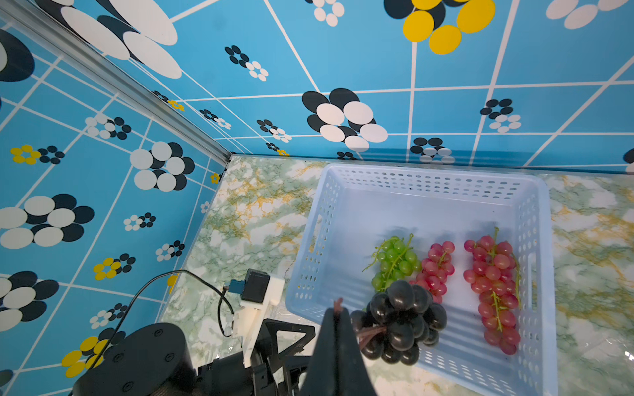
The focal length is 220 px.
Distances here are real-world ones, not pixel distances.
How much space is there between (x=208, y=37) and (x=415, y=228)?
1.499ft

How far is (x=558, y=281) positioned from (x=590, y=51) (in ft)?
0.89

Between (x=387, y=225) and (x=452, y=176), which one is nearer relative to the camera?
(x=452, y=176)

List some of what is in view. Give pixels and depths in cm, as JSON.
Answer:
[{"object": "blue basket", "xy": [429, 178], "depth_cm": 36.2}]

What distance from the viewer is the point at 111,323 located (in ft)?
1.87

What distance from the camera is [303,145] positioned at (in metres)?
0.55

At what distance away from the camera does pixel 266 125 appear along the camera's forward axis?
52.2cm

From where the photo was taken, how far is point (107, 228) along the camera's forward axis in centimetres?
54.0

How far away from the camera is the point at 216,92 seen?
1.550 feet

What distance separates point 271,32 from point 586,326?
55.9 cm

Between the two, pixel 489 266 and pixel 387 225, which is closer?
pixel 489 266

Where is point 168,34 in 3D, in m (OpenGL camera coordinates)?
(-0.245, 0.253, -0.379)

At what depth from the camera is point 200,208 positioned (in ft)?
2.35

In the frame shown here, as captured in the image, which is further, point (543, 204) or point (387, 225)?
point (387, 225)

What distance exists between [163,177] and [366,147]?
0.54 metres

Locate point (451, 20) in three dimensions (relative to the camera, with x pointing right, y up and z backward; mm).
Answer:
(151, 185, -235)

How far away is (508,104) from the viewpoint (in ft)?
0.97

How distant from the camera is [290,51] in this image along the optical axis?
0.34 metres
